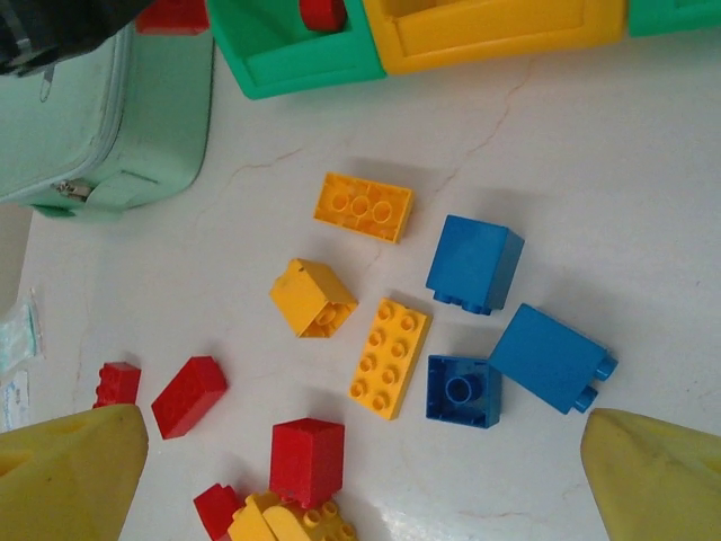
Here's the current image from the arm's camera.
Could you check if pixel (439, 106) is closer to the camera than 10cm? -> No.
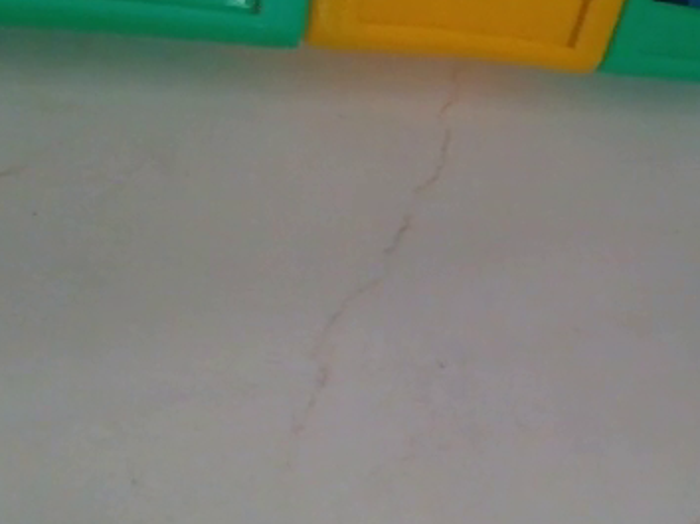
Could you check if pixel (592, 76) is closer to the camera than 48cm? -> Yes.
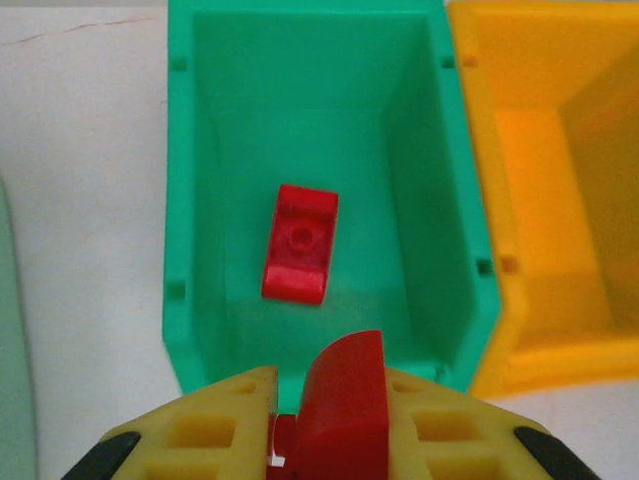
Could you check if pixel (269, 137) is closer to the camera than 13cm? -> No.
